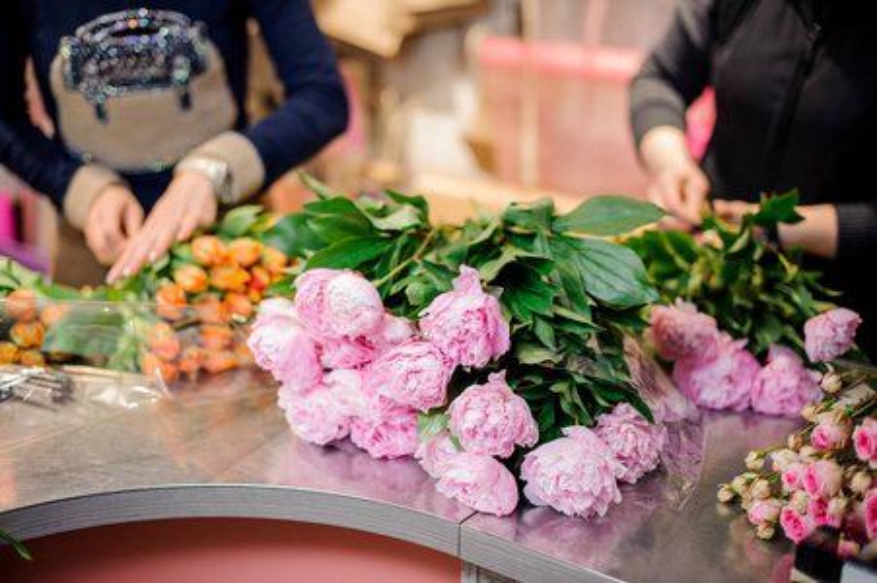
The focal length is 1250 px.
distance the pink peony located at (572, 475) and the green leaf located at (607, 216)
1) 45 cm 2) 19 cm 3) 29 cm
3) 29 cm
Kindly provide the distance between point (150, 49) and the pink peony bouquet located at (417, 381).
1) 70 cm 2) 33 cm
1) 70 cm
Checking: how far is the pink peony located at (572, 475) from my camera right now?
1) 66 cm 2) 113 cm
2) 113 cm
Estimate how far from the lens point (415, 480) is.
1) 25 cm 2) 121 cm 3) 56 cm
2) 121 cm
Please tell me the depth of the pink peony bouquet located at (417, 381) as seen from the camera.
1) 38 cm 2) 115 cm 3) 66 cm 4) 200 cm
2) 115 cm
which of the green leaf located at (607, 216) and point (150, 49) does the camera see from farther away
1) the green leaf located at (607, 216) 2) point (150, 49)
2) point (150, 49)
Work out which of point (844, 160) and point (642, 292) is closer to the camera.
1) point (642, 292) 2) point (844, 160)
1) point (642, 292)
